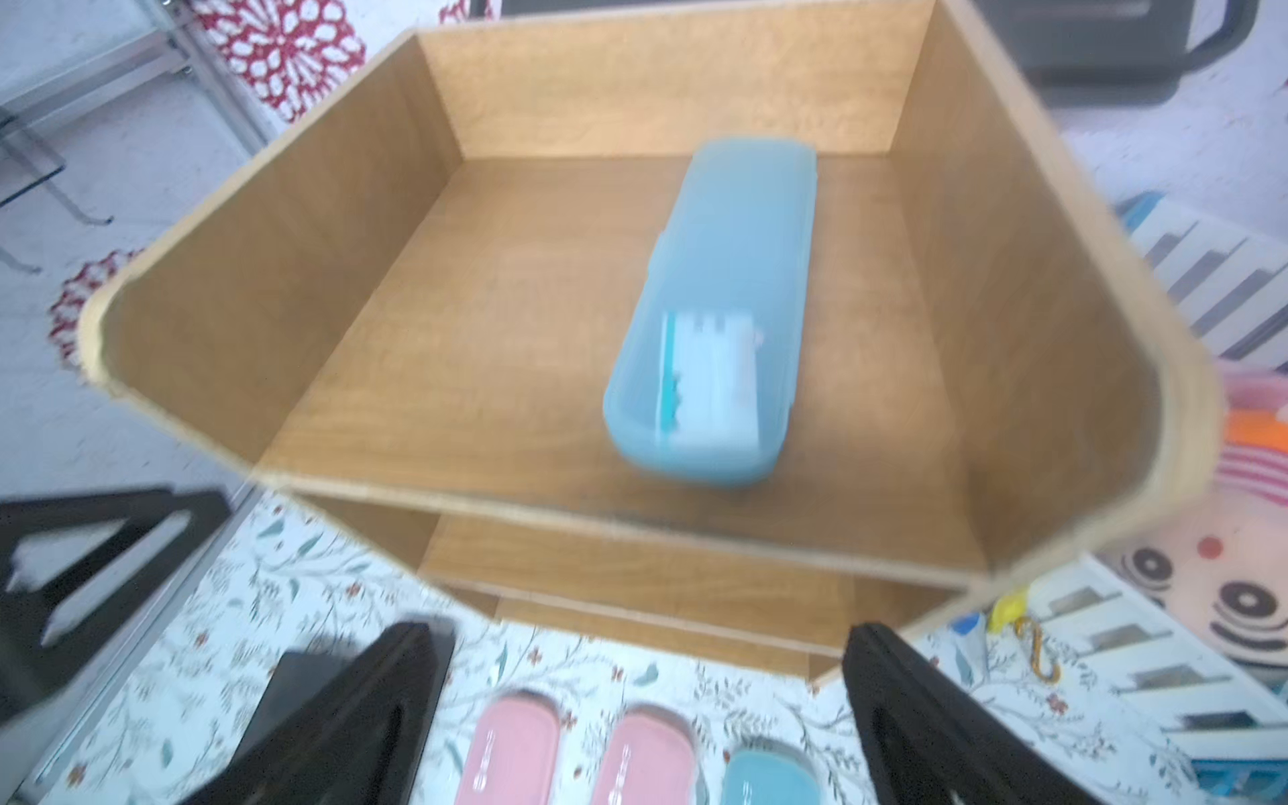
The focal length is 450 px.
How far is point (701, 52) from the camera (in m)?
0.262
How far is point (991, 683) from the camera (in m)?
0.398
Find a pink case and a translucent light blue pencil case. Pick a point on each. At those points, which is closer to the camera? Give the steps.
Pink case: at (507, 775), depth ≈ 40.0 cm
Translucent light blue pencil case: at (700, 395), depth ≈ 17.6 cm
Compare the depths: 17.6 < 40.0
Closer: translucent light blue pencil case
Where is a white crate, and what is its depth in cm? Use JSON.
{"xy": [1160, 666], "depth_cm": 33.8}
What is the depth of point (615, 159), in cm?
31.2
